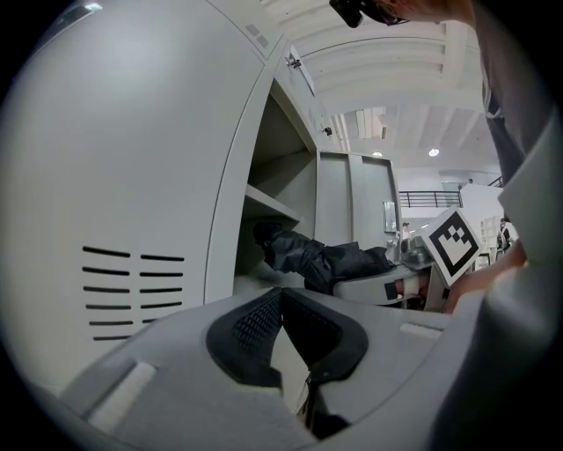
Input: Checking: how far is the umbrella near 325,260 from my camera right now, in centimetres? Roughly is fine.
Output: 17
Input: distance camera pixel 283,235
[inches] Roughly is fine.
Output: 8
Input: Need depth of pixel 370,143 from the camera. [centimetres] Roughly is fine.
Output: 372
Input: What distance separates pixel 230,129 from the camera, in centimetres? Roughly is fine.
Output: 11
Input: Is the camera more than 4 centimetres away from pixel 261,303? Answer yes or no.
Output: Yes
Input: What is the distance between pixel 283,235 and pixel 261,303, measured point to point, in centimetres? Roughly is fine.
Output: 13
